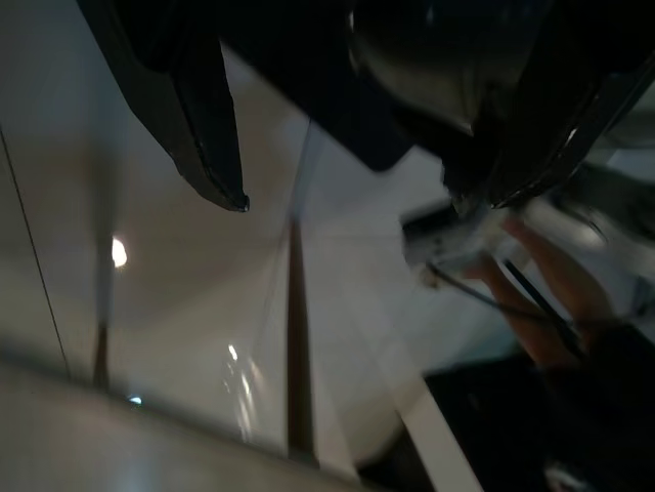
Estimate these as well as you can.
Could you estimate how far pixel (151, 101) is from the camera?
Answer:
Approximately 7.2 cm
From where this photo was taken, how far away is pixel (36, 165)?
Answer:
Approximately 85.4 cm
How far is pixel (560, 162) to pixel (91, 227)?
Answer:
Approximately 108.8 cm
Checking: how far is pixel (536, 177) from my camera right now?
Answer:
Approximately 9.2 cm
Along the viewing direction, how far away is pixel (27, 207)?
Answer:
Approximately 89.9 cm
